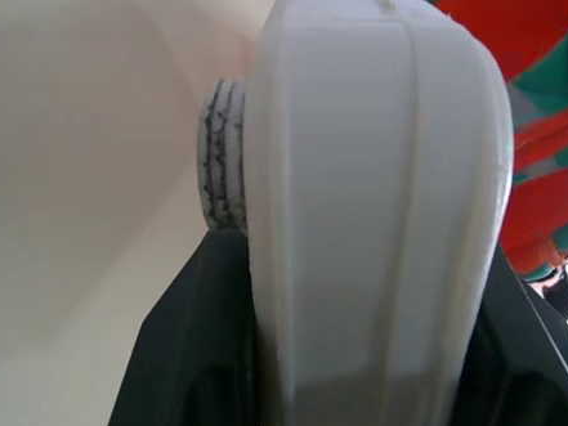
From this vantage point, how far off is the white box at pixel column 374, row 189, in cm? A rough figure will do. Just the number.
Answer: 5
Is the point at column 433, row 44 more in the foreground than the point at column 130, row 0?
Answer: yes
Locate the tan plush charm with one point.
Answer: no tan plush charm in view
